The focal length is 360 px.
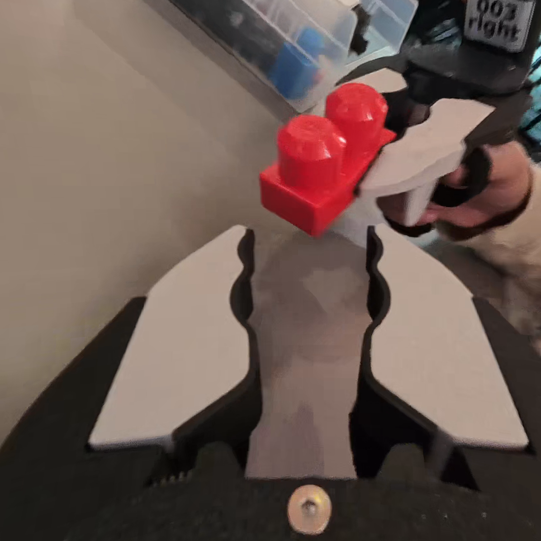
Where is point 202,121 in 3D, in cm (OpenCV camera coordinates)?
(-4.9, -11.6, 28.6)

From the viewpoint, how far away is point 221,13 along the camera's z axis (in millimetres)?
336

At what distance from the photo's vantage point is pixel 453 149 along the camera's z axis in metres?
0.16

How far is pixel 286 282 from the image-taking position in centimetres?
24.0

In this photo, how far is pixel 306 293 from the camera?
24.2 cm

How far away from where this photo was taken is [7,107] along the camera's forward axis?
0.22 meters

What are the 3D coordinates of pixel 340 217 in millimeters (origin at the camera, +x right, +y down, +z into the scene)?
(62, -45, 298)

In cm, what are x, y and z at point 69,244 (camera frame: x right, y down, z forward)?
(-9.8, -1.4, 19.7)

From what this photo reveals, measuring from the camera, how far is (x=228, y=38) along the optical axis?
13.74 inches

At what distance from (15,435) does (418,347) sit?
7.5cm

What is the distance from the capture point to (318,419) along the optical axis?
19.9 centimetres

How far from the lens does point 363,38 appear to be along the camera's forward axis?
409 millimetres

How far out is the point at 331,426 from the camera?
20.0cm

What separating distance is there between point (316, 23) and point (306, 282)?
0.22 metres

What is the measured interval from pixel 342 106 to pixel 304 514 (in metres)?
0.14

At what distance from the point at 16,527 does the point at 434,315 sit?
82 millimetres

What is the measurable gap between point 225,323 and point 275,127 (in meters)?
0.28
